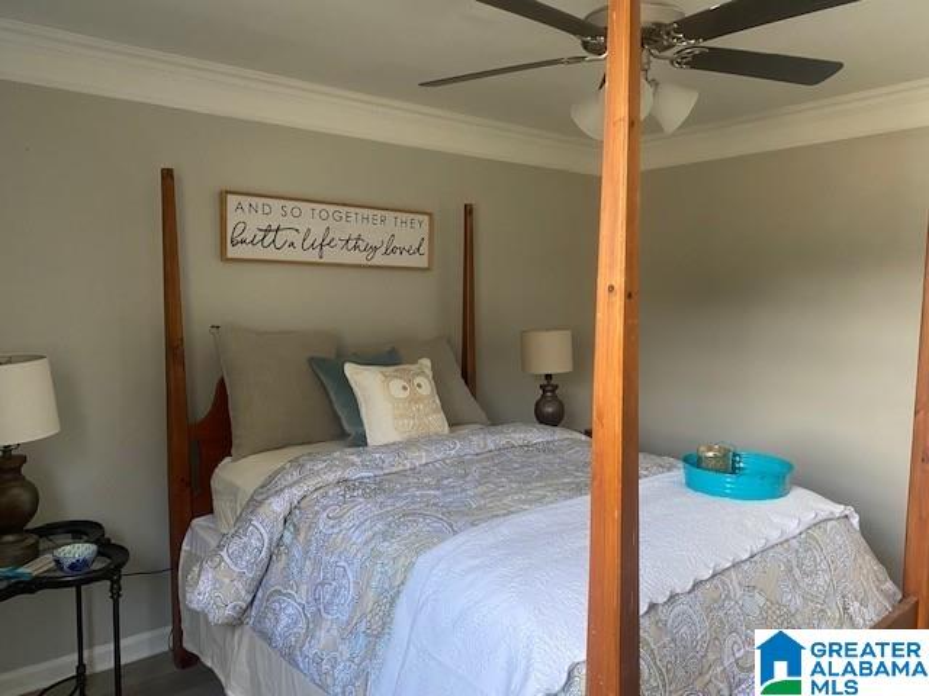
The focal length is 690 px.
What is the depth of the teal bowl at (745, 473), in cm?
208.0
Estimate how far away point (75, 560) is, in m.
2.11
